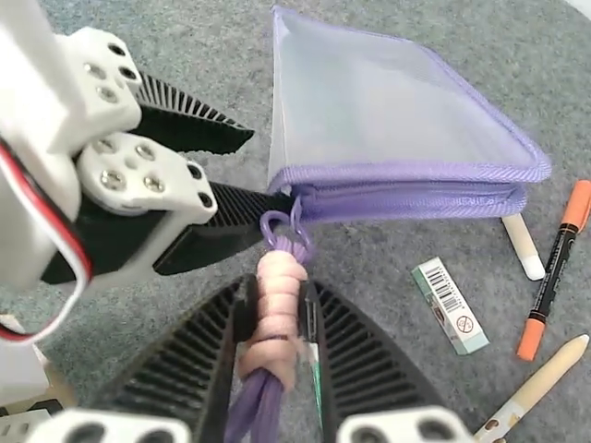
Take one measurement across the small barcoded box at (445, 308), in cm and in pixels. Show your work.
Actual size ~ 2.1 cm
Endpoints: (434, 316), (464, 298)
Size in the image = sqrt((464 - 434)**2 + (316 - 298)**2) = 35 px
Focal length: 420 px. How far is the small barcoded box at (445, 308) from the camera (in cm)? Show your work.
Depth = focal length * actual size / size in the image = 420 * 2.1 / 35 = 25.2 cm
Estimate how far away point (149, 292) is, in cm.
25.9
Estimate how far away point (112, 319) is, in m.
0.252
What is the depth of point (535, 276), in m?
0.275
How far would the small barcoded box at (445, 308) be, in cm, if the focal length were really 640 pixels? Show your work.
Depth = focal length * actual size / size in the image = 640 * 2.1 / 35 = 38.4 cm
